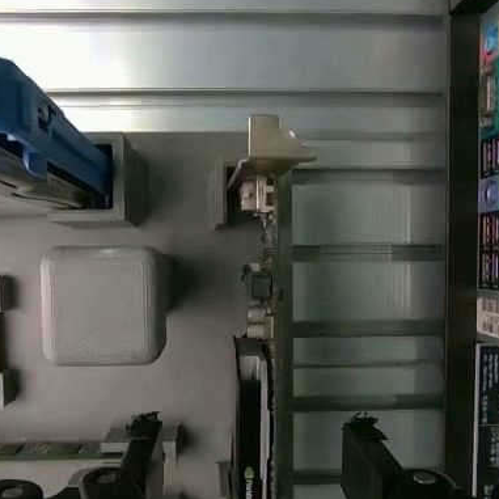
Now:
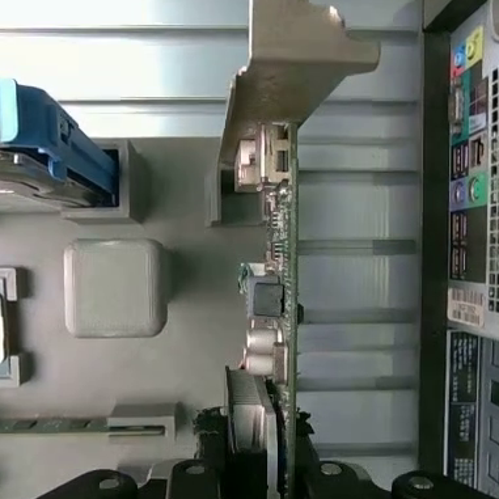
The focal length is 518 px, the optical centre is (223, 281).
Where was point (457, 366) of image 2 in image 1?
[487, 384]
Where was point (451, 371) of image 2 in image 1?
[480, 389]
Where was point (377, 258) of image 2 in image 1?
[398, 265]
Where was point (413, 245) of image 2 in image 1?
[438, 250]
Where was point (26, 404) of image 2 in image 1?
[11, 427]
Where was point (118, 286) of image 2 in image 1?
[106, 303]
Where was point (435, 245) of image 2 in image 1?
[463, 250]
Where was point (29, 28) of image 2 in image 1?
[15, 13]
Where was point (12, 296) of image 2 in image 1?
out of view
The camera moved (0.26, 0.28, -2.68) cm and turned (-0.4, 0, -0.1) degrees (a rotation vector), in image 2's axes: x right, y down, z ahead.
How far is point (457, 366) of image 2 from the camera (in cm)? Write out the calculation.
Same point in image 1: (487, 384)
Lens distortion: small
Corrected for the turn = (487, 384) rotated by (0.4, 0, 0.1) degrees = (486, 381)
Parallax in x = 486 − 457 = 29 px
Pixels from centre = 486 − 223 = 263 px
Depth = (focal length × move right − pixels from centre × move ahead) / parallax = (518 × 0.26 − 263 × (-2.68)) / 29 = (134.68 − (-704.84)) / 29 = 839.52 / 29 = 28.9 cm
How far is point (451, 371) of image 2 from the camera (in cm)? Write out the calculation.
Same point in image 1: (480, 389)
Lens distortion: small
Corrected for the turn = (480, 389) rotated by (0.4, 0, 0.1) degrees = (479, 386)
Parallax in x = 479 − 451 = 28 px
Pixels from centre = 479 − 223 = 256 px
Depth = (focal length × move right − pixels from centre × move ahead) / parallax = (518 × 0.26 − 256 × (-2.68)) / 28 = (134.68 − (-686.08)) / 28 = 820.76 / 28 = 29.3 cm
